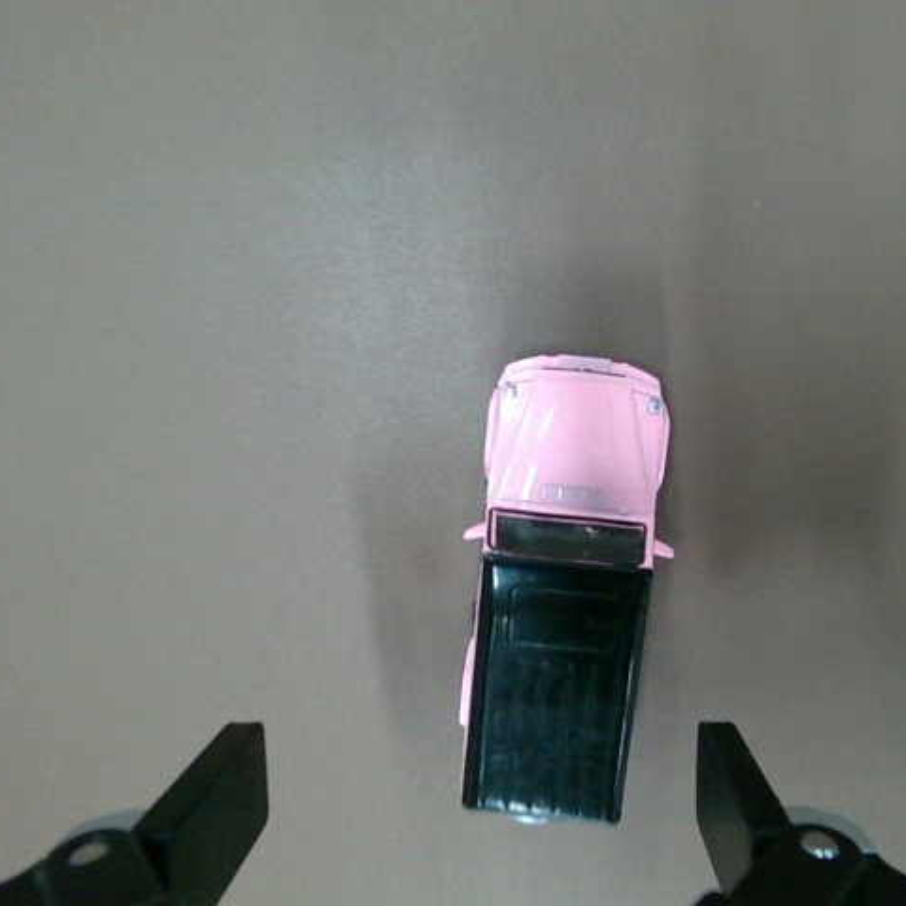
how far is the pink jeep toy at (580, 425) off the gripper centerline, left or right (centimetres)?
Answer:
right: 2.4 centimetres
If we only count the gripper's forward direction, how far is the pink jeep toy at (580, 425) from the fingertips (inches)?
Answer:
approx. 1.6 inches
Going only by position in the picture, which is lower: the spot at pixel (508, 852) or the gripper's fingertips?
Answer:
the spot at pixel (508, 852)
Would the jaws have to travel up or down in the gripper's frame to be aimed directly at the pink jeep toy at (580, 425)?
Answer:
up
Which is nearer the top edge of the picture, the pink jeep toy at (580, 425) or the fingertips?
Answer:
the pink jeep toy at (580, 425)
